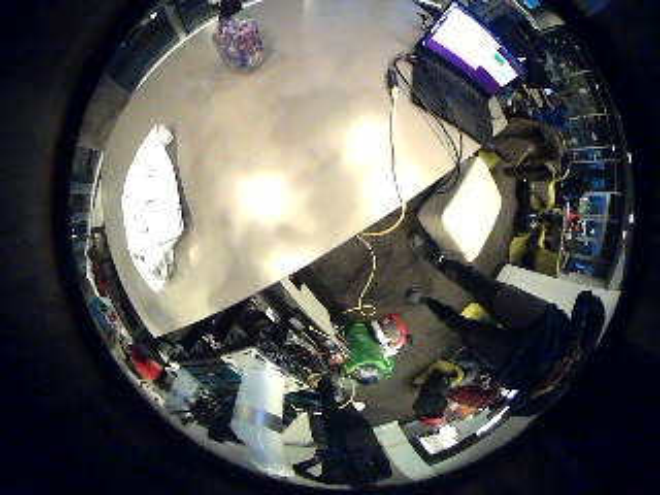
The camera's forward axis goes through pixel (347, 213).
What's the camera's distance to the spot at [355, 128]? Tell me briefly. That's 30.2 centimeters.
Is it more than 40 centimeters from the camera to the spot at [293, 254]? no
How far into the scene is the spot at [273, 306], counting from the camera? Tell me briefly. The depth is 58.4 centimeters.
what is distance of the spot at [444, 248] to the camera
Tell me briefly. Approximately 103.7 centimeters.
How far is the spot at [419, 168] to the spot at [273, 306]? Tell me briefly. About 78.7 centimeters apart.
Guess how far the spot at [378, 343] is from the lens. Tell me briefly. It's 93.5 centimeters away.
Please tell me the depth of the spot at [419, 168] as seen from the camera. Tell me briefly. Its depth is about 33.8 centimeters.
